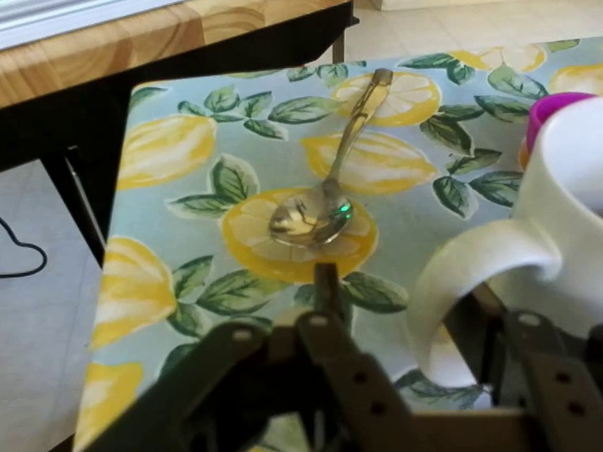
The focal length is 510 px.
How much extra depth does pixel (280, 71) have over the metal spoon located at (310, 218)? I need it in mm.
Roughly 153 mm.

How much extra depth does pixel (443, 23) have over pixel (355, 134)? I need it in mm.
Roughly 2009 mm.

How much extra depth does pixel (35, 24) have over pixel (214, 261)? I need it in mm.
Roughly 178 mm.

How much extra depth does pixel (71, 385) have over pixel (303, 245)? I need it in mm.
Roughly 773 mm.

